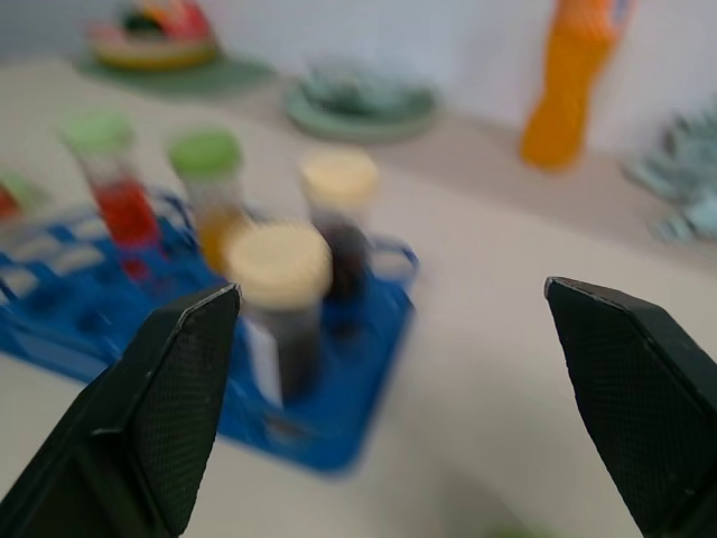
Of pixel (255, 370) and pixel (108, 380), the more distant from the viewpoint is pixel (255, 370).
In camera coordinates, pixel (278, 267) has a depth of 14.3 centimetres.
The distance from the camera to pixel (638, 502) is 6.9 centimetres.
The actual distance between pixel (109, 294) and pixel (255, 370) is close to 11.4 centimetres.
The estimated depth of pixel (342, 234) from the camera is 21.1 centimetres.
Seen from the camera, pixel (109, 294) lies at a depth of 24.1 centimetres.
